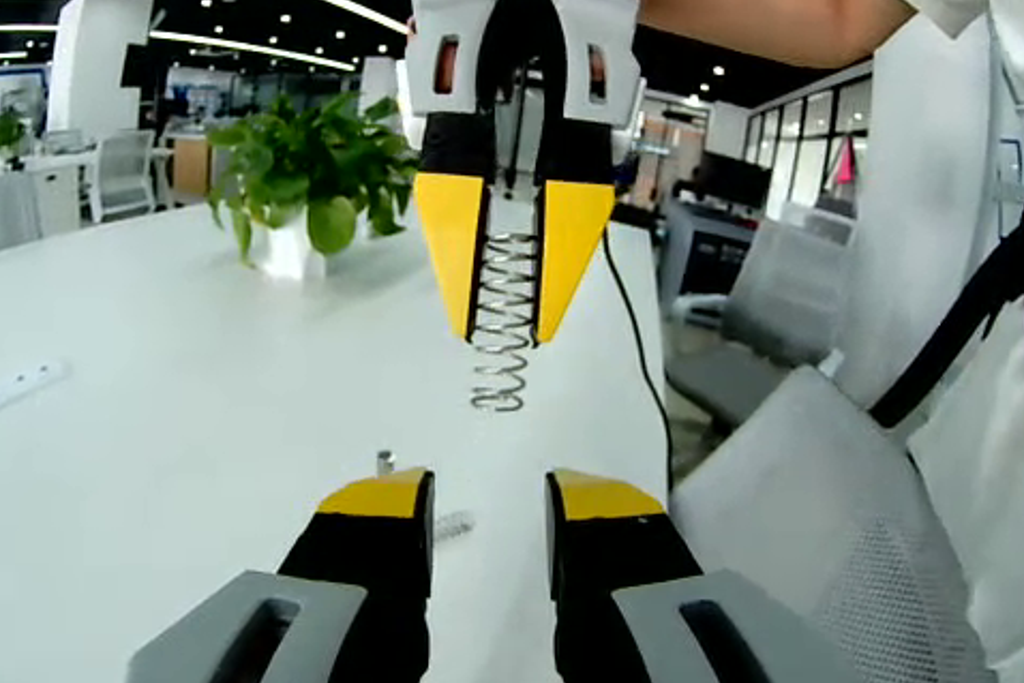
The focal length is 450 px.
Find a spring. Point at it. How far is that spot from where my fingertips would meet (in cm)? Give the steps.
Where the fingertips would meet: at (490, 490), depth ≈ 11.6 cm
Spring: at (506, 302), depth ≈ 13.1 cm
Ahead = object depth − fingertip depth = 13.1 − 11.6 = 1.5 cm
Right of the fingertips ≈ 0.5 cm
Down from the fingertips ≈ -5.1 cm
Total distance = √(ahead² + right² + down²) = √(1.5² + 0.5² + (-5.1)²) = 5.3 cm
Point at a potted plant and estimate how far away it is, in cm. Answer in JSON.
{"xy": [315, 168], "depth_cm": 59.2}
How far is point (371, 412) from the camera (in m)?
0.403
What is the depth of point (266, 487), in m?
0.286
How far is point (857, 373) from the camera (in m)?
1.700
